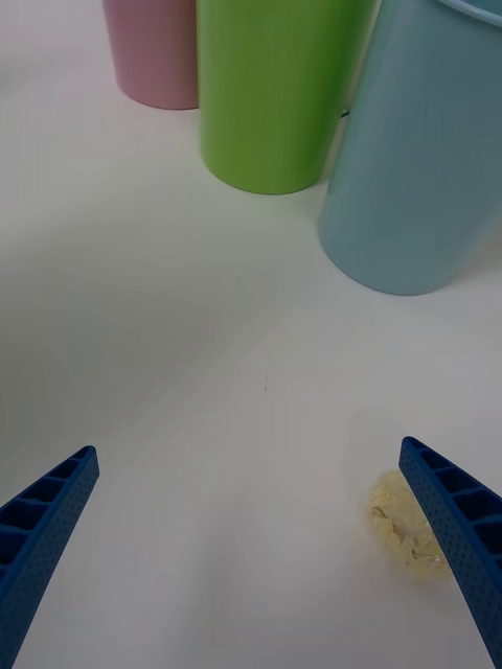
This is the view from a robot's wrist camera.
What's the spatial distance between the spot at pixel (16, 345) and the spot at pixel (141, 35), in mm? 367 millimeters
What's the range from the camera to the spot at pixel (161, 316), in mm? 354 millimeters
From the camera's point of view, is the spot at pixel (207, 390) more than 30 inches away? no
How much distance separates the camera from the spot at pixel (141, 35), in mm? 447 millimeters
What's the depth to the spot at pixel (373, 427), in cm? 32.1 centimeters
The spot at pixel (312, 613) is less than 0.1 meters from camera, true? no
